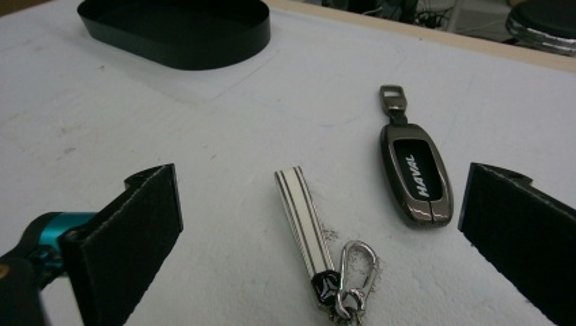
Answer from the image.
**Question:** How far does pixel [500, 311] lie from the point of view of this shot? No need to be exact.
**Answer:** 6 in

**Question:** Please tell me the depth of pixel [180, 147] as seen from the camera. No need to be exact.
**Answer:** 10 in

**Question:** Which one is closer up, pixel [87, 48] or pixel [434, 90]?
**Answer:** pixel [434, 90]

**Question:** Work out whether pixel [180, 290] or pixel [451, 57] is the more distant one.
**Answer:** pixel [451, 57]

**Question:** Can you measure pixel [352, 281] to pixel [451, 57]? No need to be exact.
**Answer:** 11 in

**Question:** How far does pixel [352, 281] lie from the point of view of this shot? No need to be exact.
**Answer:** 6 in

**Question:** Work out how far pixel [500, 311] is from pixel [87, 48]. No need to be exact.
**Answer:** 19 in

